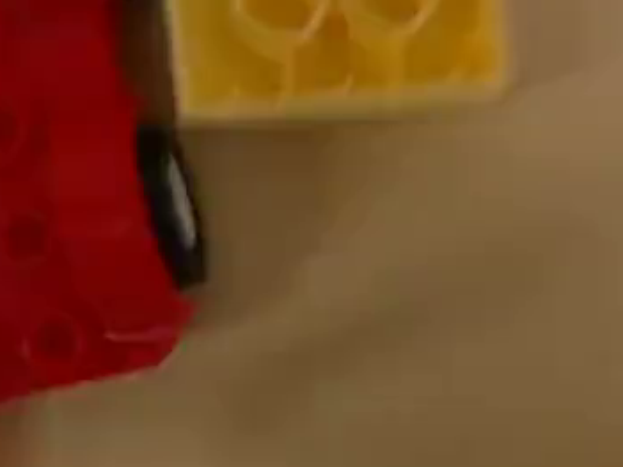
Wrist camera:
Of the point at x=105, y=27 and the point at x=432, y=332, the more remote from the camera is the point at x=432, y=332.
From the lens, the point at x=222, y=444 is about 12.7 centimetres away.
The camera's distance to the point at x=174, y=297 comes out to 10.3 centimetres.
